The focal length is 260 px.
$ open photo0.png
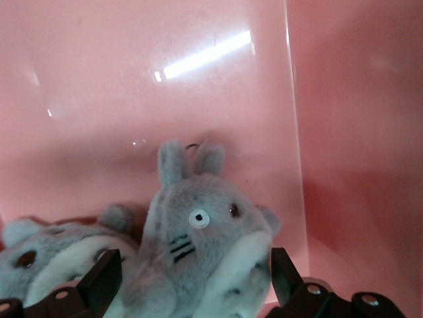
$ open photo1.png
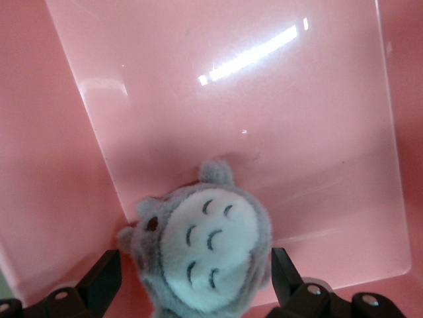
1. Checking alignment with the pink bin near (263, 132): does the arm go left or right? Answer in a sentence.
Relative to the gripper, the pink bin near (263, 132) is on the right.
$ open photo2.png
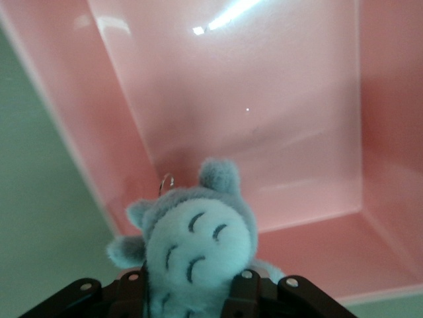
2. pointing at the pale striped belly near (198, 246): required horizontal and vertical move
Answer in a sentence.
To aim the arm at the pale striped belly near (198, 246), jog it 0.004 m to the right and 0.028 m up.
